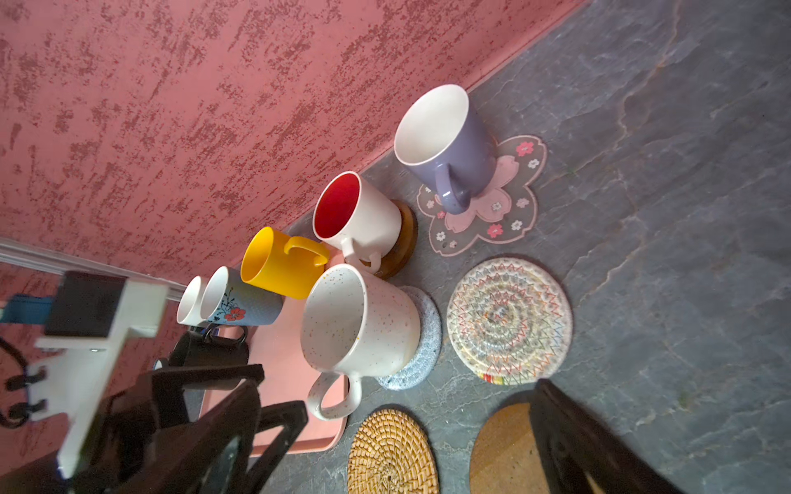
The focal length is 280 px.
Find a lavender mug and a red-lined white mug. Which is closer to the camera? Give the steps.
Lavender mug: at (449, 145), depth ≈ 24.9 cm
Red-lined white mug: at (359, 218), depth ≈ 30.4 cm
Comparison: 24.9 < 30.4
Closer to the camera: lavender mug
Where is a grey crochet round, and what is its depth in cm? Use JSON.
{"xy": [423, 346], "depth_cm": 28.7}
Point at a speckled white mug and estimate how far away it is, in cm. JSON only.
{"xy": [363, 325], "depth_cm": 22.2}
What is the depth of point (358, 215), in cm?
30.2
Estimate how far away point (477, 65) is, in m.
0.394
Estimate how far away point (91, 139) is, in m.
0.420
